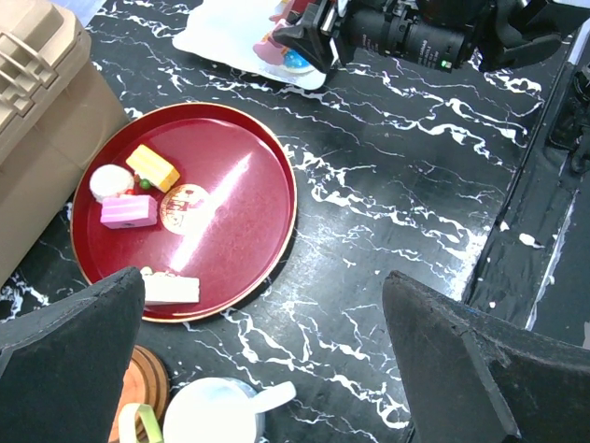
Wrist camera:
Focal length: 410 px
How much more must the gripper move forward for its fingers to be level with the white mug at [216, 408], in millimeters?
Ignoring sideways offset, the white mug at [216, 408] is ahead of the fingertips along the tool axis by 28 millimeters.
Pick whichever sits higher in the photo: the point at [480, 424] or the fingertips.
In the photo, the fingertips appear higher than the point at [480, 424].
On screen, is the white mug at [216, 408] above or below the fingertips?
The white mug at [216, 408] appears below the fingertips in the picture.
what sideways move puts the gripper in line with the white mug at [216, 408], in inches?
The horizontal offset in the image from the tool tip to the white mug at [216, 408] is 1.8 inches to the left.
